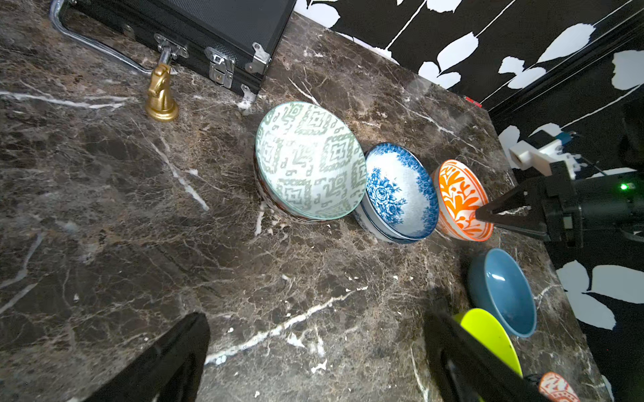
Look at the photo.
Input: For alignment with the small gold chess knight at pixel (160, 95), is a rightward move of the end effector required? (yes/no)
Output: no
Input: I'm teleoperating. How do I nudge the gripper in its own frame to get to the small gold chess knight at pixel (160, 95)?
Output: left 14.8cm, then up 7.0cm, then forward 17.1cm
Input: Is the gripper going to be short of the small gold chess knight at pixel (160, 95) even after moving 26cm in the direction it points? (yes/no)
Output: no
